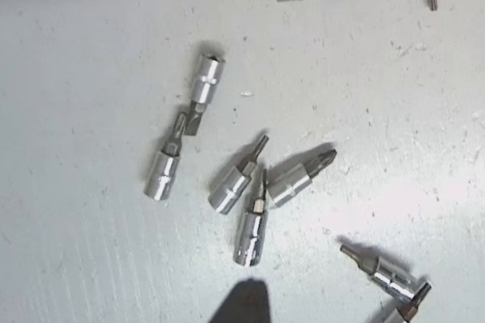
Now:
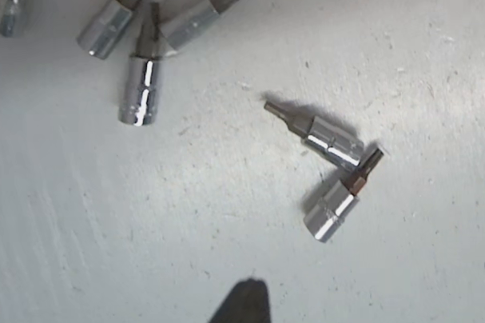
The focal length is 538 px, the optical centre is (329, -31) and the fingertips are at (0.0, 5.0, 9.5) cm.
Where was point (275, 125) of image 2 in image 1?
[347, 263]
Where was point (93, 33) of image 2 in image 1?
[220, 195]
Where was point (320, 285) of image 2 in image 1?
out of view
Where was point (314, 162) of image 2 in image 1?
[376, 293]
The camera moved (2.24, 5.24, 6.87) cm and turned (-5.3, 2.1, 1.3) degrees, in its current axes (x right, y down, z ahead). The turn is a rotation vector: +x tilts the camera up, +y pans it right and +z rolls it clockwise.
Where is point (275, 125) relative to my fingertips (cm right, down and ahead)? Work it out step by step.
Same point in image 1: (347, 263)
Lens distortion: small, but non-square pixels can throw off triangulation
Depth ≈ 19.8 cm
Right of the camera ≈ -2.0 cm
Down from the camera ≈ 5.4 cm
From the fingertips = (right, down, depth) - fingertips = (-2.0, 5.4, 19.8) - (0.0, 5.0, 9.5) = (-2.0, 0.4, 10.3) cm
Between the fingers? no
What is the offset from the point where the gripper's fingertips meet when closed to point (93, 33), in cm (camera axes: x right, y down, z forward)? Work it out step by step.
Same point in image 1: (220, 195)
Lens distortion: small
With the camera's turn undone = (220, 195) rotated by (5.3, -2.1, -1.3) degrees = (208, 143)
Shift in x = 208 - 93 = 115 px
Pixels from centre = 208 - 329 = -121 px
Depth = (focal length × move right - pixels from centre × move ahead) / shift = (538 × 2.24 - (-121) × 6.87) / 115 = (1205.12 - (-831.27)) / 115 = 2036.39 / 115 = 17.7 cm
Right of the camera = (x - centre x) × depth / focal length = (93 - 329) × 17.7 / 538 = -7.8 cm
Down from the camera = (y - centre y) × depth / focal length = (33 - (-31)) × 17.7 / 538 = 2.1 cm
From the fingertips = (right, down, depth) - fingertips = (-7.8, 2.1, 17.7) - (0.0, 5.0, 9.5) = (-7.8, -2.9, 8.2) cm
Between the fingers? no
